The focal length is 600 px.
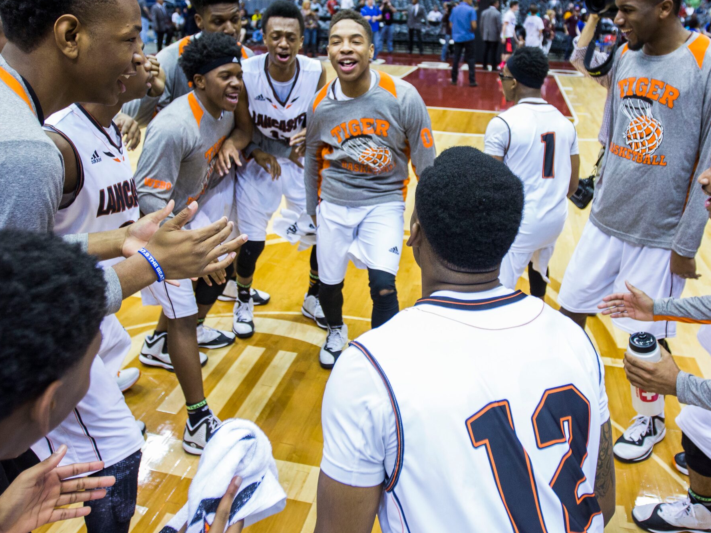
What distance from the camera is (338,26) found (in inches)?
132

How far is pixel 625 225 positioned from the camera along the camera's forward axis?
3.02 m

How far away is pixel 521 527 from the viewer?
1.24 metres

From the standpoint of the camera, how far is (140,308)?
14.9 ft

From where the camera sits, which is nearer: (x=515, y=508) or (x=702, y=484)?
(x=515, y=508)

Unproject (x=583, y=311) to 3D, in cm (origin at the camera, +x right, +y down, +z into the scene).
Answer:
(129, 25, 332)

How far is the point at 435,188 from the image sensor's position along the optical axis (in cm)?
141

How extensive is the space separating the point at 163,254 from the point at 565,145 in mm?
2630

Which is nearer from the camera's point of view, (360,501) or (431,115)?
(360,501)

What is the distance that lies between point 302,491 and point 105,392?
1167 mm

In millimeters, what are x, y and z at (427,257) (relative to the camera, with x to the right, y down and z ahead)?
(180, -23, 1463)

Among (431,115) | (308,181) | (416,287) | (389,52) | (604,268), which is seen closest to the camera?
(604,268)

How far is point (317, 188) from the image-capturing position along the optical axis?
3798 millimetres

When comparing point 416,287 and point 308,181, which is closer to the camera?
point 308,181

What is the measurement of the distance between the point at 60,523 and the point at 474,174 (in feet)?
8.08

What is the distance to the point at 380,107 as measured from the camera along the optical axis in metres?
3.39

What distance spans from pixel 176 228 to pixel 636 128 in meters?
2.35

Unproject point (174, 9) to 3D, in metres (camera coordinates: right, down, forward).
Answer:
(-5.65, -8.07, 18.70)

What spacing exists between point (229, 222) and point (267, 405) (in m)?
1.91

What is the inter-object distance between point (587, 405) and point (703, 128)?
207 cm

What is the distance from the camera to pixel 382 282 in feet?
11.3

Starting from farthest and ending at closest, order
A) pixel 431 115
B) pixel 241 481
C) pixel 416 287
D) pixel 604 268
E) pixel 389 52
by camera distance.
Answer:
pixel 389 52, pixel 431 115, pixel 416 287, pixel 604 268, pixel 241 481

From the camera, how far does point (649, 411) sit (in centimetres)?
292
